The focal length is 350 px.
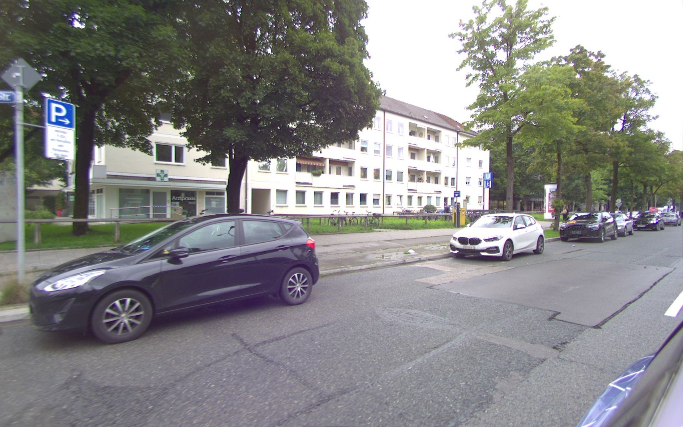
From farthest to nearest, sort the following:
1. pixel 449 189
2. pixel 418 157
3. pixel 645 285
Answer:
pixel 449 189
pixel 418 157
pixel 645 285

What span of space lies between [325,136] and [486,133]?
8360 millimetres

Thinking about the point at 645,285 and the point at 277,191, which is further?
the point at 277,191

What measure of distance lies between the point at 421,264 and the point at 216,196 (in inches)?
878

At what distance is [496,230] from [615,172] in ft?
111

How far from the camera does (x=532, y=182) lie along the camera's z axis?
6364 centimetres

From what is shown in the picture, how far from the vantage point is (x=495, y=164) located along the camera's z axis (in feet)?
206

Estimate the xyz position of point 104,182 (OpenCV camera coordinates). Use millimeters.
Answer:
(-15013, -1648, 22774)

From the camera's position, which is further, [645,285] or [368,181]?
[368,181]

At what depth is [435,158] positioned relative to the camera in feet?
170

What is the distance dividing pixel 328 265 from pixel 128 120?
1435 centimetres

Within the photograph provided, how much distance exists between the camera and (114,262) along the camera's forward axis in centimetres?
415

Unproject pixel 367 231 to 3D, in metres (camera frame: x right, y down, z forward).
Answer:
(1.59, 1.10, 18.23)

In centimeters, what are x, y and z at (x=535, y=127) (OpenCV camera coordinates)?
(972, -384, 1729)

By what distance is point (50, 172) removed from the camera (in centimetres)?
3384

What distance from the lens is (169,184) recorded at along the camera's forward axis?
1001 inches

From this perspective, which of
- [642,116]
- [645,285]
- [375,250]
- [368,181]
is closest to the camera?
[645,285]

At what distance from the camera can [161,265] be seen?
4.41 m

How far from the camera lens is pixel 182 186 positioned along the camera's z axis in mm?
26030

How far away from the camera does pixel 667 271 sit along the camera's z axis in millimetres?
8369

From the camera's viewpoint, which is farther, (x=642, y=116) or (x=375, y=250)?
(x=642, y=116)

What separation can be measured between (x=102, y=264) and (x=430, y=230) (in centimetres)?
1792

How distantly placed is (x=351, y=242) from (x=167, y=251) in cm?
959
